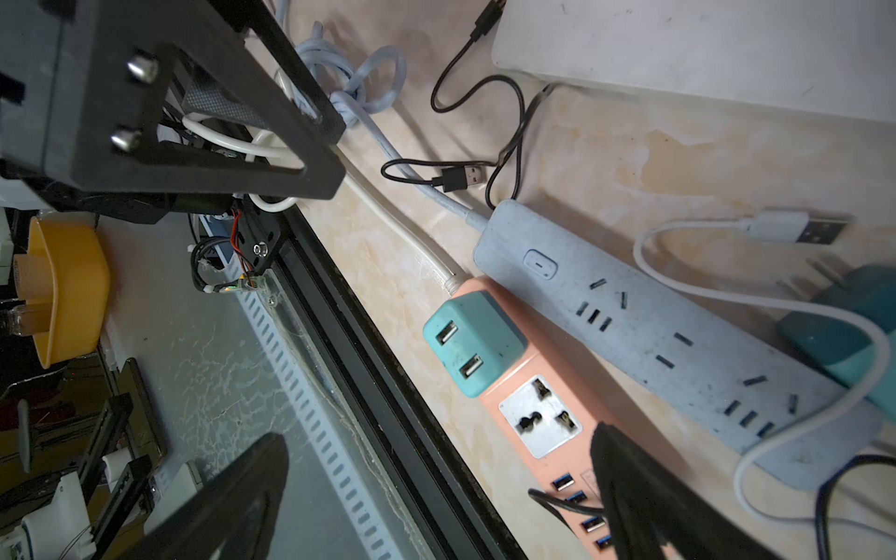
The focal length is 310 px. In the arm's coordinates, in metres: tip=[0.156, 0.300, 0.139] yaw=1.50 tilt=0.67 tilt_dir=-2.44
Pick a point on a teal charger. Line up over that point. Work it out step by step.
Teal charger: at (477, 343)
Spot straight below the gripper: (520, 368)
Offset right in the image ≈ -0.008 m
Offset up in the image ≈ 0.020 m
Image right, in the arm's axes = (cos(yaw), sin(yaw)) = (cos(1.50), sin(1.50)) = (0.071, 0.997)
Image up, in the arm's axes = (-sin(yaw), cos(yaw)) = (-0.997, 0.071)
Move = offset right · image right + offset up · image up = -0.008 · (0.071, 0.997) + 0.020 · (-0.997, 0.071) = (-0.021, -0.007) m
New position = tip + move = (0.156, 0.300) + (-0.021, -0.007) = (0.135, 0.293) m
Distance to move = √((-0.021)² + (-0.007)²) = 0.022 m
Already lined up (within 0.02 m)? 0.022 ≥ 0.02, so no
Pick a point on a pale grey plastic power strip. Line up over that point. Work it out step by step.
Pale grey plastic power strip: at (742, 388)
Spot straight below the gripper: (520, 368)
Offset right in the image ≈ 0.096 m
Offset up in the image ≈ 0.005 m (measured in the arm's xy plane; from this camera angle, the point appears below the landing spot)
Image right, in the arm's axes = (cos(yaw), sin(yaw)) = (cos(1.50), sin(1.50)) = (0.071, 0.997)
Image up, in the arm's axes = (-sin(yaw), cos(yaw)) = (-0.997, 0.071)
Move = offset right · image right + offset up · image up = 0.096 · (0.071, 0.997) + 0.005 · (-0.997, 0.071) = (0.002, 0.096) m
New position = tip + move = (0.156, 0.300) + (0.002, 0.096) = (0.158, 0.396) m
Distance to move = √(0.002² + 0.096²) = 0.096 m
Already lined up (within 0.02 m)? 0.096 ≥ 0.02, so no
